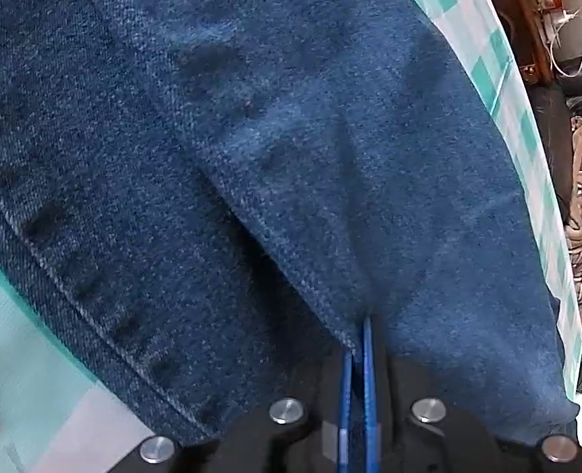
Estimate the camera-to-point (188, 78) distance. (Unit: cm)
Its depth is about 10.6 cm.

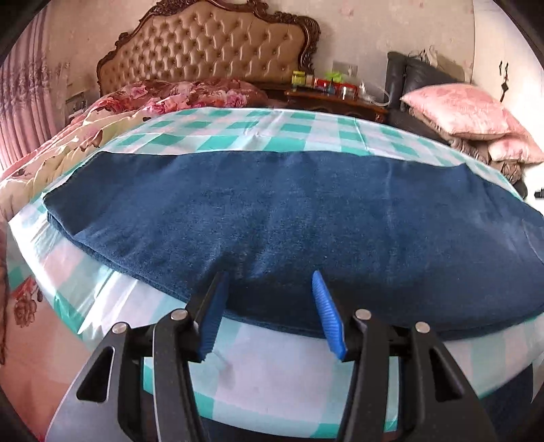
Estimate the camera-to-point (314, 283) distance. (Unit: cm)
Its depth is about 11.2 cm.

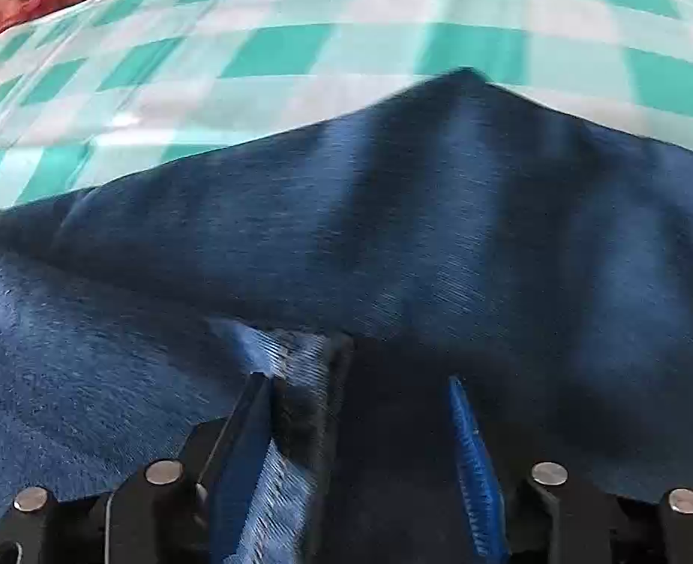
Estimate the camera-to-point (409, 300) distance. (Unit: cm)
Its depth is about 13.8 cm.

